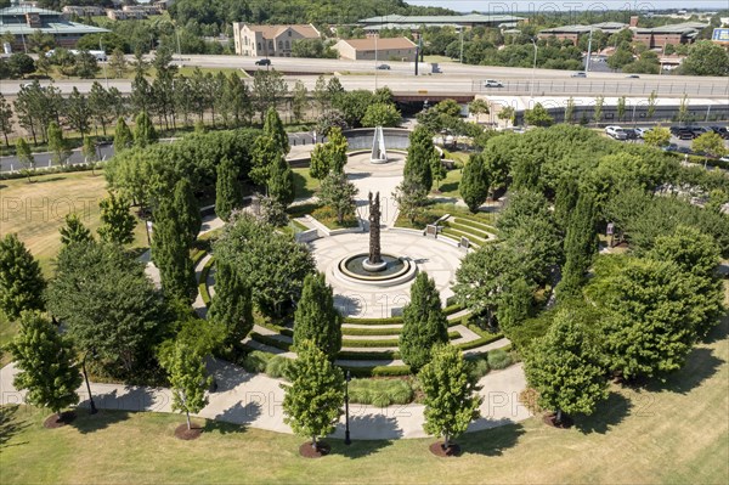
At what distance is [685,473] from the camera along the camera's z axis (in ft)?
97.3

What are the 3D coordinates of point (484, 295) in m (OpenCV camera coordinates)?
(9.03, 4.03, 42.22)

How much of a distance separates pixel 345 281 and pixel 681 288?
89.6 feet

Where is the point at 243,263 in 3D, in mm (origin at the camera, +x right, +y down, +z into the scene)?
(-9511, 1625, 44031)

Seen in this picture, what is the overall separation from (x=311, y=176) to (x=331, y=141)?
19.5 ft

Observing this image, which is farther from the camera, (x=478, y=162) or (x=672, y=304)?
(x=478, y=162)

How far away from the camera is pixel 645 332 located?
34594mm

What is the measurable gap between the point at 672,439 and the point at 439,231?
34654 mm

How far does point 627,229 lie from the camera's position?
51250 millimetres

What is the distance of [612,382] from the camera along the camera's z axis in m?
37.8

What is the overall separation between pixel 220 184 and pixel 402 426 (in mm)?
36455

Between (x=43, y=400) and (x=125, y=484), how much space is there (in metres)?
9.01

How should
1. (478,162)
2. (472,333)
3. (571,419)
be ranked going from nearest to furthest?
1. (571,419)
2. (472,333)
3. (478,162)

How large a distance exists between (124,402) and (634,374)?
33.6 m

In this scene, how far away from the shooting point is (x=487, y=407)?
35.8m

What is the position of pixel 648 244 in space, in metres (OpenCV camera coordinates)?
(23.71, 0.20, 46.78)

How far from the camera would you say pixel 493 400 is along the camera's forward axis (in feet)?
120

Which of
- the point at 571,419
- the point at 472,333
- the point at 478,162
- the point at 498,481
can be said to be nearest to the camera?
the point at 498,481

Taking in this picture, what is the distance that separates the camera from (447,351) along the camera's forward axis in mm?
30359

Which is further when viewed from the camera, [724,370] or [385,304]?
[385,304]

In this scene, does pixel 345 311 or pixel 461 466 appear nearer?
pixel 461 466

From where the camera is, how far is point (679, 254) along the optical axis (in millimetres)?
40500

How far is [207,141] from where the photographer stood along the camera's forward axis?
68250 mm
